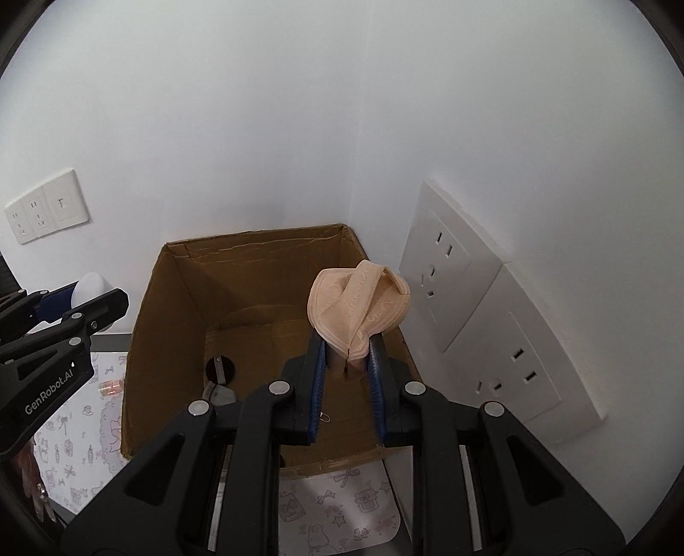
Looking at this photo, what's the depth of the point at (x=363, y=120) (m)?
0.26
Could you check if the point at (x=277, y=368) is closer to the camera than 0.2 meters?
no
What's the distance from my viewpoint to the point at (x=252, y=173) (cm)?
29
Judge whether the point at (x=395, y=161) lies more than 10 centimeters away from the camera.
yes
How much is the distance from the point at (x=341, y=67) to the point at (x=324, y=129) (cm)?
8
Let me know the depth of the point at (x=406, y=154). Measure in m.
0.19
